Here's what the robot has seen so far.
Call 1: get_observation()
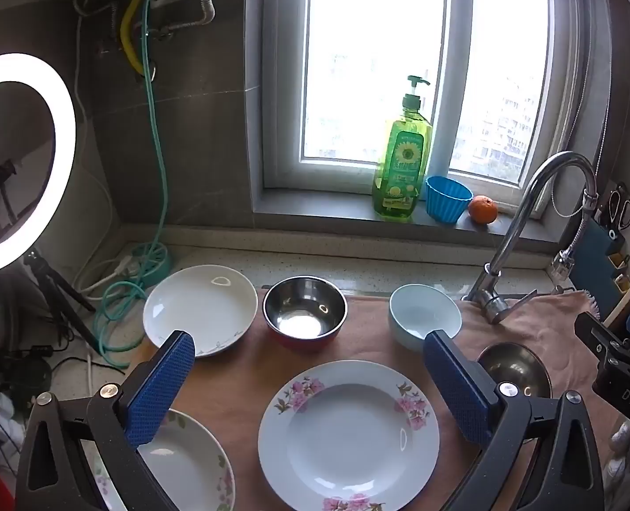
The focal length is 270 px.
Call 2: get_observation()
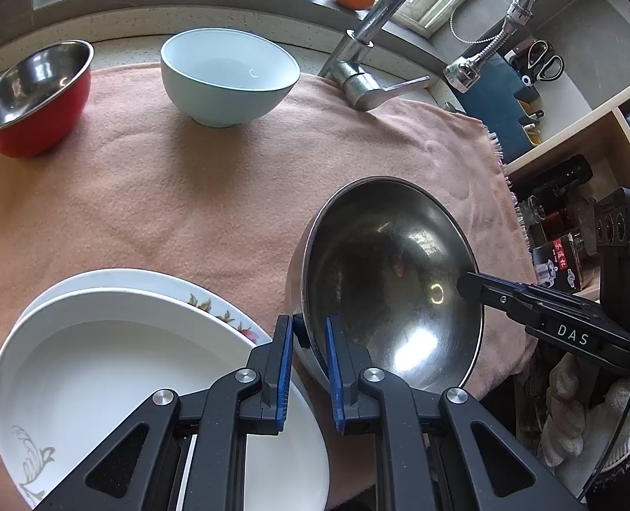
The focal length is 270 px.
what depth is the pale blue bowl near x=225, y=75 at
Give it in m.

0.190 m

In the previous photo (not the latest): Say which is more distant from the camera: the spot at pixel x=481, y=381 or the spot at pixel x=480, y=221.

the spot at pixel x=480, y=221

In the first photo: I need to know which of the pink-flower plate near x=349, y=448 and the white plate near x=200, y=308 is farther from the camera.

the white plate

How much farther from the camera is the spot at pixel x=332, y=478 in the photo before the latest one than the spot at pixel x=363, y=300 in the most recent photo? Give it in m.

0.044 m

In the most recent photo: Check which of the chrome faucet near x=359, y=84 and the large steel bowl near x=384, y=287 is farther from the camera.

the chrome faucet

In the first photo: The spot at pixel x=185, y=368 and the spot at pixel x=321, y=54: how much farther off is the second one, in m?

0.347 m

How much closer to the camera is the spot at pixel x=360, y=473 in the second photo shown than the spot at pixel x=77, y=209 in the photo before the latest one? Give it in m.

0.225 m

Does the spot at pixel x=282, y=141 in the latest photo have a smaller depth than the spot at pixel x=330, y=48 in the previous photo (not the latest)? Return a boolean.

true

